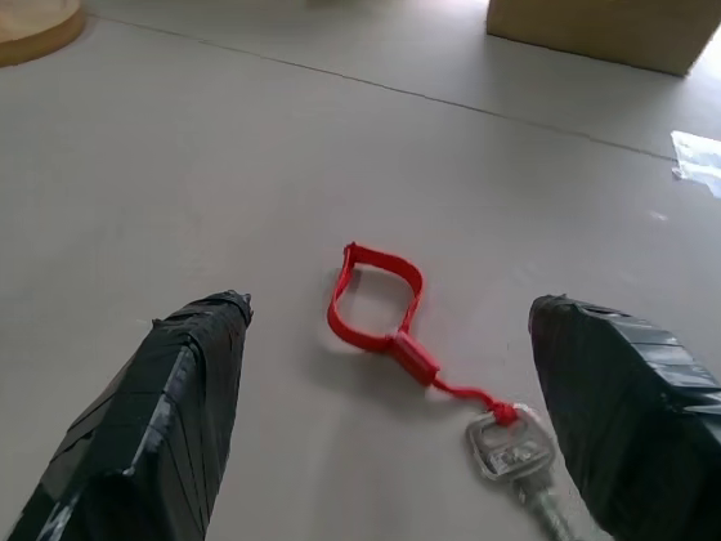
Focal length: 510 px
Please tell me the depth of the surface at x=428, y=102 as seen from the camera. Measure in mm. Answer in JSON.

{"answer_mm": 307}

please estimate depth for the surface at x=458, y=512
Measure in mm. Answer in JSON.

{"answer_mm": 142}

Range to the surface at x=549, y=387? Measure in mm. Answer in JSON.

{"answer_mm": 96}

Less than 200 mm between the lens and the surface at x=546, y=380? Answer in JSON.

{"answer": true}

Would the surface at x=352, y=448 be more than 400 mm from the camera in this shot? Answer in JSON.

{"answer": false}

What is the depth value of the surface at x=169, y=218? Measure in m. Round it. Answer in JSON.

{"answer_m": 0.21}

